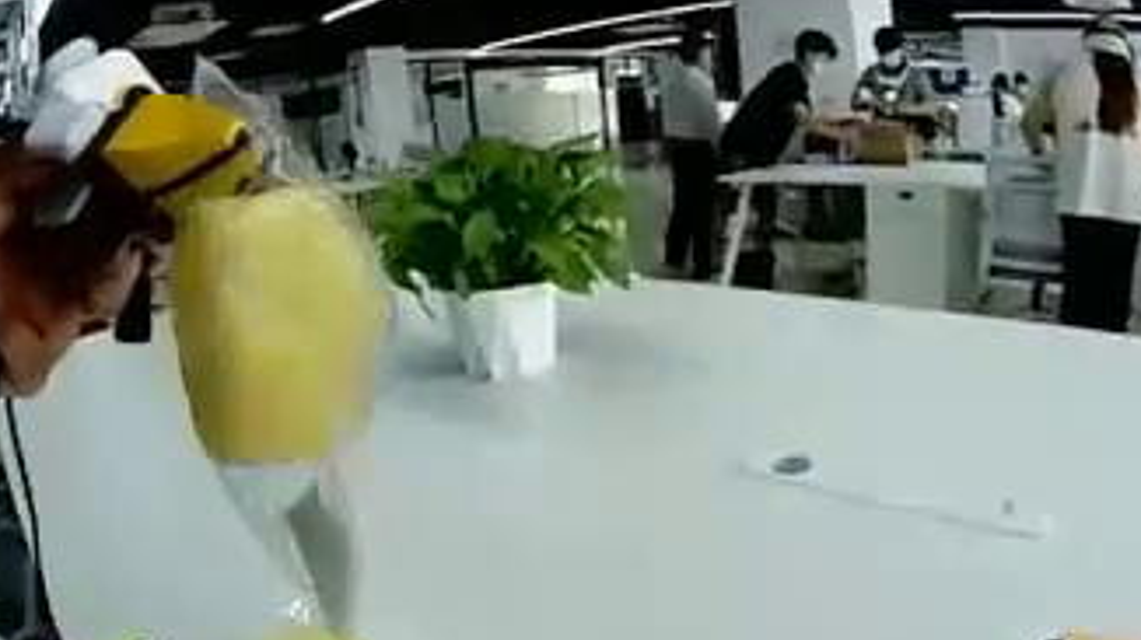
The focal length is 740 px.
[request] Which is the more faraway one, the potted plant or the dark shirt at pixel 764,120? Reply in plain English.
[reply] The more distant is the dark shirt.
[request] Find the distance between the round yellow silicone block and the camera. (Unit: cm) Reply in plain English.
[reply] I'd estimate 16.4 cm.
[request] Quick one: is the potted plant under 13 cm wide? Yes or no?
[reply] no
